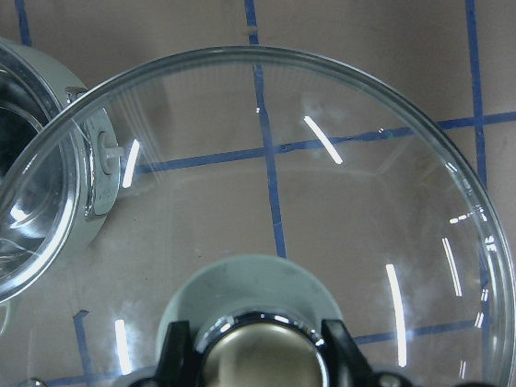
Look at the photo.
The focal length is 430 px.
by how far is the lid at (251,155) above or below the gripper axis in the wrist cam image 0.067 m up
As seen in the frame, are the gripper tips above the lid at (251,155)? no
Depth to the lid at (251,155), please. 0.470 m
